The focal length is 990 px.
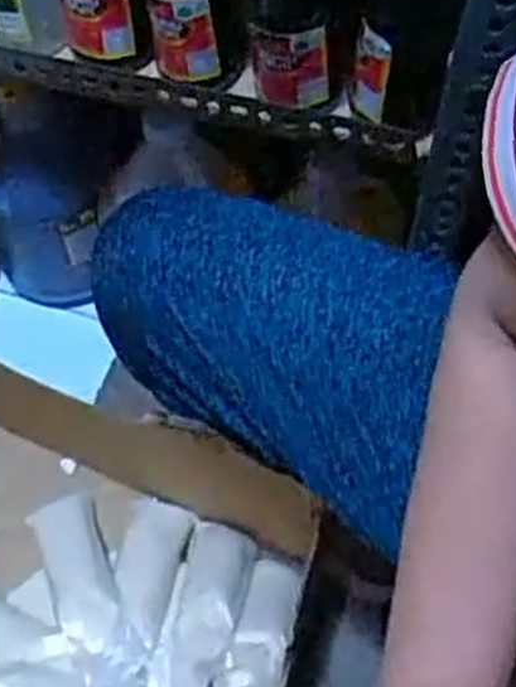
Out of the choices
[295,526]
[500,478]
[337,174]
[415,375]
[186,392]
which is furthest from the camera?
[295,526]

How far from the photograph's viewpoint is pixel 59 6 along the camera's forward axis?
2.138 feet

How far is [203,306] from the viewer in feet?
1.88

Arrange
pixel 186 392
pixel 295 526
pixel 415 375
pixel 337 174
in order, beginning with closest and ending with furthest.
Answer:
pixel 415 375 < pixel 186 392 < pixel 337 174 < pixel 295 526

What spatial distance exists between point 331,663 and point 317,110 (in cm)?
46.0

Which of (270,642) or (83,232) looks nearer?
(270,642)

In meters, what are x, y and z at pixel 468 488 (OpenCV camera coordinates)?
(0.088, 0.059, 0.420)

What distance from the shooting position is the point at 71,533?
902 millimetres

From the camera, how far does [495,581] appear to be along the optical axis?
16.40 inches

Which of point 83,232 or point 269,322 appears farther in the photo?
point 83,232

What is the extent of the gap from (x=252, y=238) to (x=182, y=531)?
40.8cm

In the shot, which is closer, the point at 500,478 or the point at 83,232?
the point at 500,478

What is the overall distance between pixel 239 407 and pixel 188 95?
24.2 cm

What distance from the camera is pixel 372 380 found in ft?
1.79

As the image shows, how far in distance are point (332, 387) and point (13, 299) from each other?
0.61m

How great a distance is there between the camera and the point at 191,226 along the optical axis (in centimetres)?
58.2

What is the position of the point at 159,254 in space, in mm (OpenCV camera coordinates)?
(-58, -54, 584)

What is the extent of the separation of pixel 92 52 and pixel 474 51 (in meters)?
0.27

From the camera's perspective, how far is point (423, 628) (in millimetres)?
421

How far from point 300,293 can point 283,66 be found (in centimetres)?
16.3

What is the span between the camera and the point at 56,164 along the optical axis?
2.852 feet

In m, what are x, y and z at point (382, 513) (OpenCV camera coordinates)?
(0.069, 0.093, 0.563)

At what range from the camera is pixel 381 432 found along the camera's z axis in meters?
0.55
